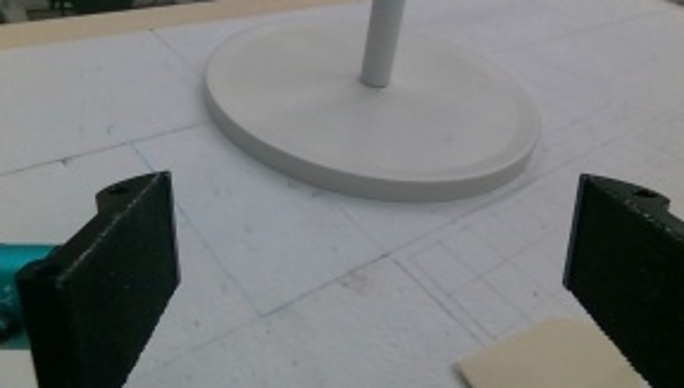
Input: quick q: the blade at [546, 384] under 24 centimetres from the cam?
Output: yes
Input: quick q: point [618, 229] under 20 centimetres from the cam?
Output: yes
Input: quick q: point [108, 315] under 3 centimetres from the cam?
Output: no
